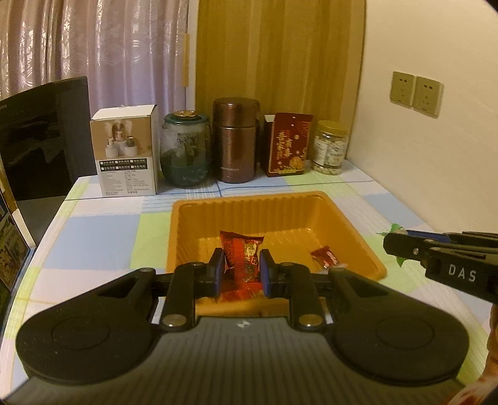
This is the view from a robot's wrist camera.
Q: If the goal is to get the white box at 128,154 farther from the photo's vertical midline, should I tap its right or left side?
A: right
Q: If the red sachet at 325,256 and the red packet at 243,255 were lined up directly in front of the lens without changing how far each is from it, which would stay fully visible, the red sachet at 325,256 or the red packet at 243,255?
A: the red packet
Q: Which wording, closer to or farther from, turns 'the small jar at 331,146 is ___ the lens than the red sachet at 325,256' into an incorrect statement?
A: closer to
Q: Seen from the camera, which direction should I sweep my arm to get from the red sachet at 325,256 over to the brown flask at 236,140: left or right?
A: left
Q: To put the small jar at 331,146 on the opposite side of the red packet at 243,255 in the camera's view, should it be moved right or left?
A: left
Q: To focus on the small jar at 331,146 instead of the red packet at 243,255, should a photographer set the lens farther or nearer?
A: farther
